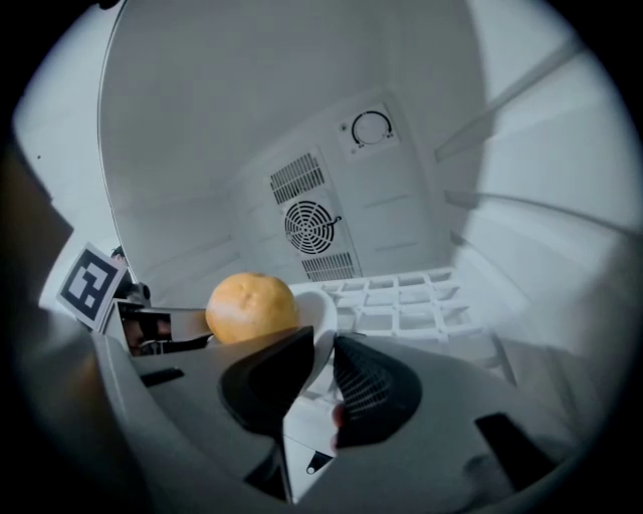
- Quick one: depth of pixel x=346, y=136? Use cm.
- 15.4 cm
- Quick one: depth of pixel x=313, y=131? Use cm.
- 16.4 cm
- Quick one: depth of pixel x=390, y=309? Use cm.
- 12.8 cm
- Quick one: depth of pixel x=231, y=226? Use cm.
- 28.2 cm
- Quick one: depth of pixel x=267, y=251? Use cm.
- 28.3 cm
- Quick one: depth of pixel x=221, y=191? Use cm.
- 25.8 cm
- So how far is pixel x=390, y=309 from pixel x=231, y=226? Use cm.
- 31.3 cm
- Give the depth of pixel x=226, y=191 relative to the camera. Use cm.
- 26.3 cm
